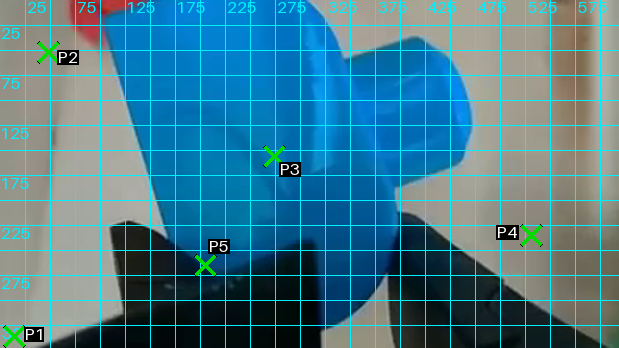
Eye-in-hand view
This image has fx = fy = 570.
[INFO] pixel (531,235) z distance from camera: 186mm
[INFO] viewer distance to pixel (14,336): 181mm
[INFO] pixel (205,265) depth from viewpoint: 89mm
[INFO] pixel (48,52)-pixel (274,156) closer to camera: pixel (274,156)
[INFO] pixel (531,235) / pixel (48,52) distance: 170mm
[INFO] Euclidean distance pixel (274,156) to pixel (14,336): 135mm
